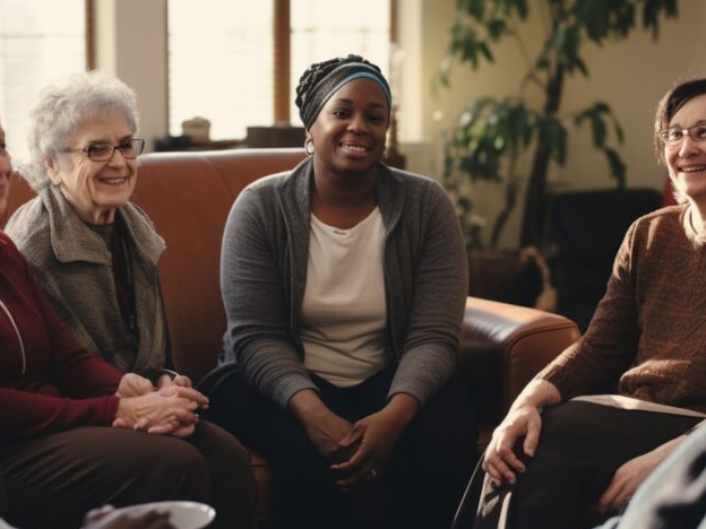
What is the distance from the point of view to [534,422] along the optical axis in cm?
231

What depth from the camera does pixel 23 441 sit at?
219 centimetres

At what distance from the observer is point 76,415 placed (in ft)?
7.34

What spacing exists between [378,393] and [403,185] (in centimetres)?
48

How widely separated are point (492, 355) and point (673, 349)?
2.04 feet

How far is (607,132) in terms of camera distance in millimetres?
5957

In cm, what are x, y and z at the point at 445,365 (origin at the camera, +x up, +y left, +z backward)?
(-21, -19, -265)

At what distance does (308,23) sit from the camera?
19.4 ft

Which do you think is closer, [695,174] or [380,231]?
[695,174]

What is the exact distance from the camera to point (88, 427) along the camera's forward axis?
7.33 feet

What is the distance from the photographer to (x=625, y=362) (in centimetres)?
245

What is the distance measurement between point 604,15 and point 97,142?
3.38 metres

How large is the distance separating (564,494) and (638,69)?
4242 millimetres

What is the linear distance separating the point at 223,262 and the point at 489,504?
836mm

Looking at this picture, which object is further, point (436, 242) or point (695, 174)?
point (436, 242)

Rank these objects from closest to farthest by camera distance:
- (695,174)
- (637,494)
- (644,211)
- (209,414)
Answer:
(637,494)
(695,174)
(209,414)
(644,211)

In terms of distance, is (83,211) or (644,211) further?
(644,211)

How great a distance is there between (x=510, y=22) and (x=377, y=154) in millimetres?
3568

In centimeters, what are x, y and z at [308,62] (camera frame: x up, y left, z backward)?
(95, 21, -595)

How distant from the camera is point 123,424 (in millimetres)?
2269

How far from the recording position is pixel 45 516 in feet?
7.05

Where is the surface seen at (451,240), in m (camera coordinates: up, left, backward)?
(0.05, -0.22, -2.78)

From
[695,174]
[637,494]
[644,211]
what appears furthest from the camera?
[644,211]
